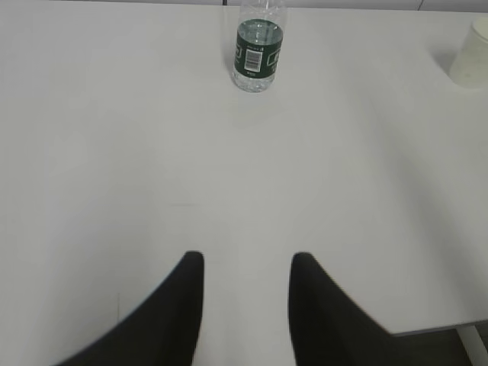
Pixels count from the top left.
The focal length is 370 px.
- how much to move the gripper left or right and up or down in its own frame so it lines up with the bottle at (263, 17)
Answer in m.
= 0.019 to the right and 0.083 up
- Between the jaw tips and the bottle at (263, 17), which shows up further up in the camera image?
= The bottle at (263, 17).
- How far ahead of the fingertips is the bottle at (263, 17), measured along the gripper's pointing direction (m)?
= 0.403
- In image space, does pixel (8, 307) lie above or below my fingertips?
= Below.
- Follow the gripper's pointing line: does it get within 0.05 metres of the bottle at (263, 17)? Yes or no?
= No.
